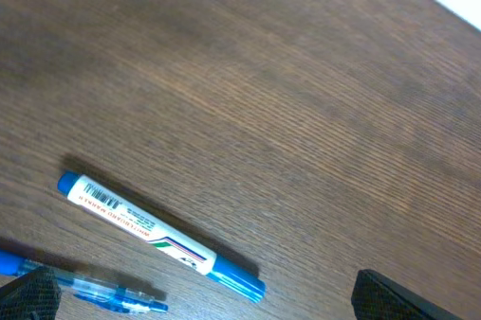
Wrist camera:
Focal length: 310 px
What's the straight-line gap from fingertip to the blue cap near column 227, row 274 in cm? Answer in JSON. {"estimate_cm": 9.8}
Sideways distance, fingertips to the marker near column 86, row 193 in cm? Answer in JSON. Positive means right. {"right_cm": -6.8}
Does the blue pen near column 124, row 301 appear on the left or right relative to the tool tip? Answer in JSON. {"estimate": "left"}
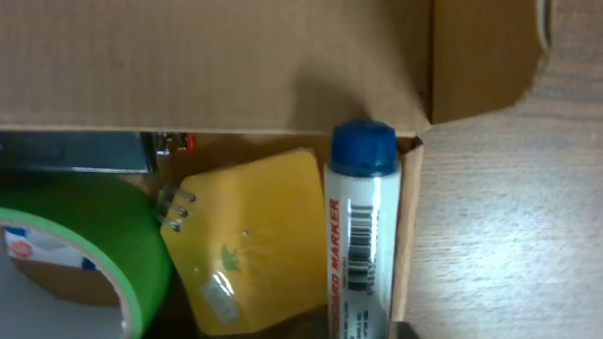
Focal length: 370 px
What's the straight-line gap from fingertip to the blue cap in cm? Answer in JSON. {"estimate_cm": 4.7}
